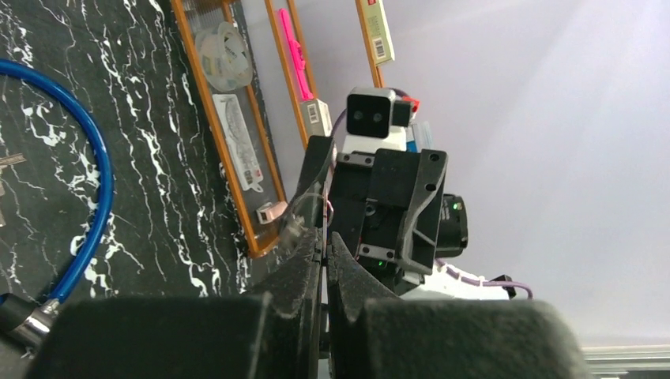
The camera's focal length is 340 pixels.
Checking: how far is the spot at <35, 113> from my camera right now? The depth of the spot at <35, 113> is 32.4cm.
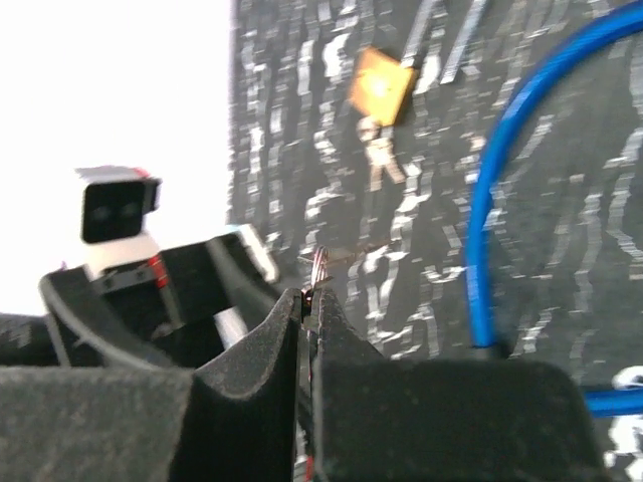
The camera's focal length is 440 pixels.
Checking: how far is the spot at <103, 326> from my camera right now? The depth of the spot at <103, 326> is 21.2cm.
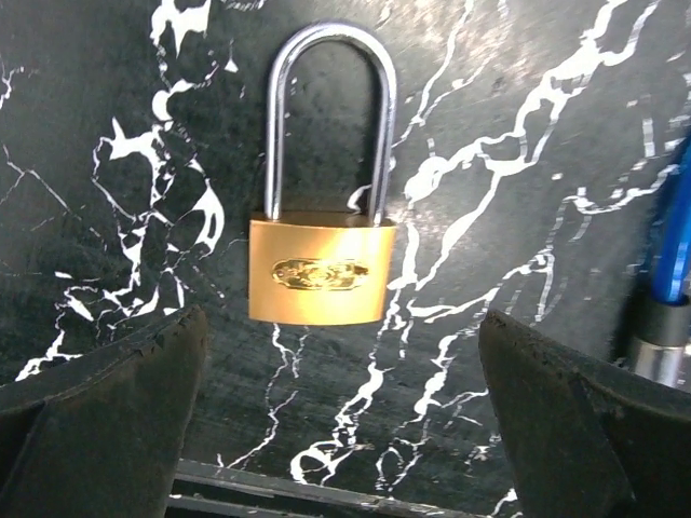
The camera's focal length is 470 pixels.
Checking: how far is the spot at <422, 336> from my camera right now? The depth of the spot at <422, 336> is 22.8cm.
